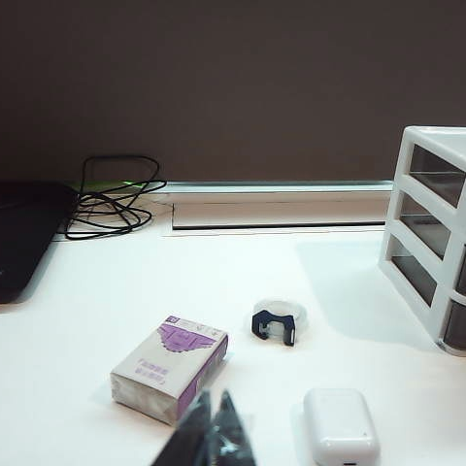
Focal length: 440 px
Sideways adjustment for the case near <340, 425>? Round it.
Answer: right 2 inches
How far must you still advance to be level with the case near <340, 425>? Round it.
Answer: 5 inches
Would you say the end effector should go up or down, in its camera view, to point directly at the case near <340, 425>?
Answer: down
